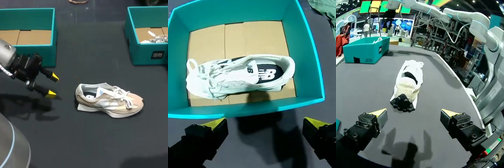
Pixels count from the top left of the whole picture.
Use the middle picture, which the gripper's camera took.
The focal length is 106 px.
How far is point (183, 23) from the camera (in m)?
0.238
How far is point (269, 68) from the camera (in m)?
0.279
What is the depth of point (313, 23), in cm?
40.0
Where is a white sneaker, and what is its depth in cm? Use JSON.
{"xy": [241, 75], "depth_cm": 22.7}
